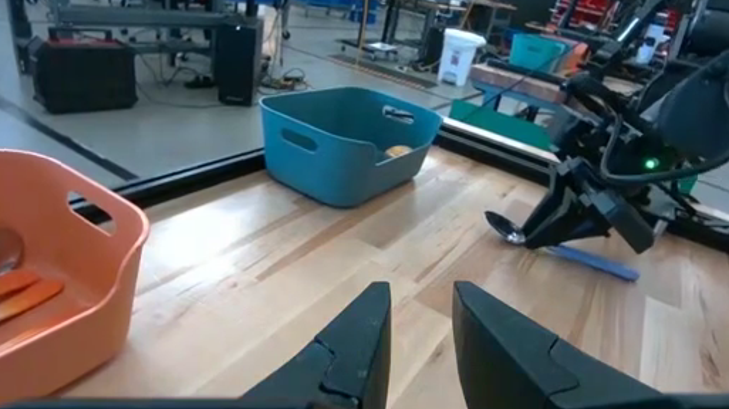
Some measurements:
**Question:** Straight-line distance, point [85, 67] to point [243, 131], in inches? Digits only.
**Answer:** 37.9

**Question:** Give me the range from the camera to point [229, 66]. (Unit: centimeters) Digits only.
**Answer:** 349.0

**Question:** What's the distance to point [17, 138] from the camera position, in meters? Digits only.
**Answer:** 2.441

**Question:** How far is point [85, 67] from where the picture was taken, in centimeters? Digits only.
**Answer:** 281.4

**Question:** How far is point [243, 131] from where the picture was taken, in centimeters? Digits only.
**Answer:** 311.9

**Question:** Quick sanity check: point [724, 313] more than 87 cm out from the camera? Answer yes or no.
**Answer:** No.

